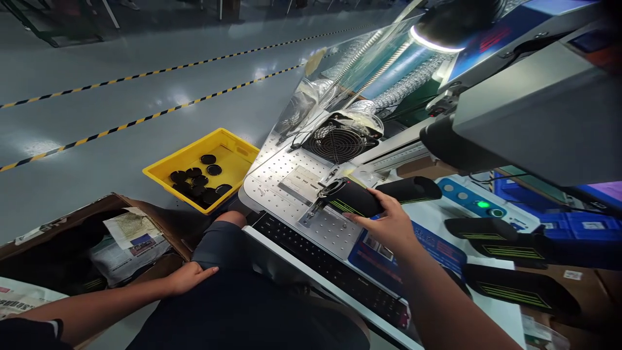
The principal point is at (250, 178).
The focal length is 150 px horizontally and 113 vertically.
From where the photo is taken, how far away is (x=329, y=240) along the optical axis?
1.251 feet

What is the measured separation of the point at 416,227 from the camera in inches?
18.80

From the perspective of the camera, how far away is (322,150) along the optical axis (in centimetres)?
48.5

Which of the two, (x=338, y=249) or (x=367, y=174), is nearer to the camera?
(x=338, y=249)

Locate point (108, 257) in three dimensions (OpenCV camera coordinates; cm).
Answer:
(-57.1, 42.4, 62.2)

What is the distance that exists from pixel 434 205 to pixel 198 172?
0.994 metres

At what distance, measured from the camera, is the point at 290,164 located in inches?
18.43

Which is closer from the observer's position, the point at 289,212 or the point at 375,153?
the point at 289,212

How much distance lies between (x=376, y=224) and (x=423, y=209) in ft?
1.260

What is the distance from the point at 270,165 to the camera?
452mm

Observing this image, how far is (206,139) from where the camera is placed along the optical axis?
77.5 cm

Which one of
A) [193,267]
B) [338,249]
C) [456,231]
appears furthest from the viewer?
[456,231]

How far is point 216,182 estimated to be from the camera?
82.6 cm

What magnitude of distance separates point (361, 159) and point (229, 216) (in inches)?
22.14

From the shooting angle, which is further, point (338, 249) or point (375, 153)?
point (375, 153)

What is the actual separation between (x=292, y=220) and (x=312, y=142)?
12.54 inches

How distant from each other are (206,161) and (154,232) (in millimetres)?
543

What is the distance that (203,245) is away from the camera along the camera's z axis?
0.518 metres

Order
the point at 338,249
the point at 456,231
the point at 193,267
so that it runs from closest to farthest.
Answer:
1. the point at 338,249
2. the point at 193,267
3. the point at 456,231

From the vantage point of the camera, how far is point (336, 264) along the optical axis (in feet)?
1.340

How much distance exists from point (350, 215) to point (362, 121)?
1.035ft

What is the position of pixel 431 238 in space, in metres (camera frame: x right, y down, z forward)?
(0.548, 0.245, 0.467)

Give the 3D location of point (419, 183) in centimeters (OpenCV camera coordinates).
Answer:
(47.2, 2.0, 43.1)
